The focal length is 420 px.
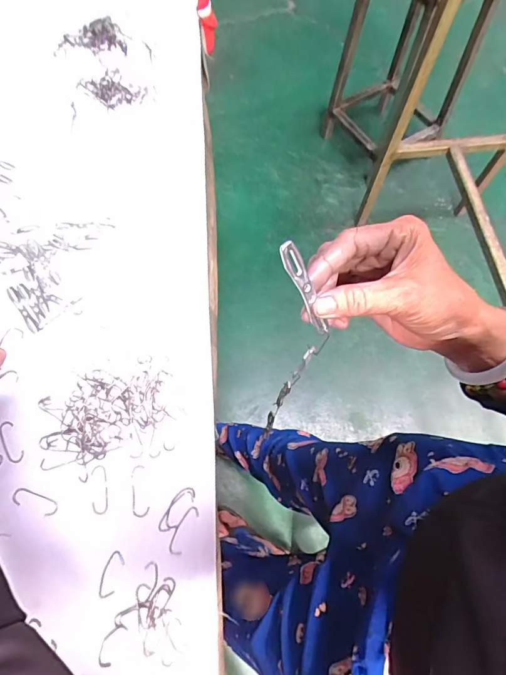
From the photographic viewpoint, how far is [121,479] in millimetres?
391

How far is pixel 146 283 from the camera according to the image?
0.467 metres

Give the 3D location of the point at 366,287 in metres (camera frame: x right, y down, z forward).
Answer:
(0.066, -0.029, 0.243)

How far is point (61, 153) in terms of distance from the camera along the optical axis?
0.532 metres

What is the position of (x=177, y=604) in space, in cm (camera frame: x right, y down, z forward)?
(-6.4, 22.7, 35.3)

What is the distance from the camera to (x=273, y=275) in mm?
1393

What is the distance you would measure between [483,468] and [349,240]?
34.4 centimetres

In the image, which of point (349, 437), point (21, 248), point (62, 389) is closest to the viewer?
point (62, 389)

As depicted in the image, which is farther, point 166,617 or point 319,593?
point 319,593

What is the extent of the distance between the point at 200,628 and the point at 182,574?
0.043 meters

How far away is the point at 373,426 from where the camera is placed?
1.221 m

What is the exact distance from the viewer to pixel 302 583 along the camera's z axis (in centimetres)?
49.5

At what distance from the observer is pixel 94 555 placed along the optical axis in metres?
0.365

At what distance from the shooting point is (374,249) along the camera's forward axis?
0.252m

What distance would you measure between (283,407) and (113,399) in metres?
0.822

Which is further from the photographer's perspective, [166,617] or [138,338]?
[138,338]

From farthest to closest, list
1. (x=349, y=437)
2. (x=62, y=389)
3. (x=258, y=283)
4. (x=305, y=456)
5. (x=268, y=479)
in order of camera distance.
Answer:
1. (x=258, y=283)
2. (x=349, y=437)
3. (x=268, y=479)
4. (x=305, y=456)
5. (x=62, y=389)

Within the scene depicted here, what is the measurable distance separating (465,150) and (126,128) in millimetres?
1055

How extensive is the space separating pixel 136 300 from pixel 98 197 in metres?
0.148

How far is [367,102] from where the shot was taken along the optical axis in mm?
1638

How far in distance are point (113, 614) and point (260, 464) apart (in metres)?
0.491

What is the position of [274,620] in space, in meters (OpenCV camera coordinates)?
(0.024, 0.318, 0.466)

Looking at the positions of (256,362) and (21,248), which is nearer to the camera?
(21,248)
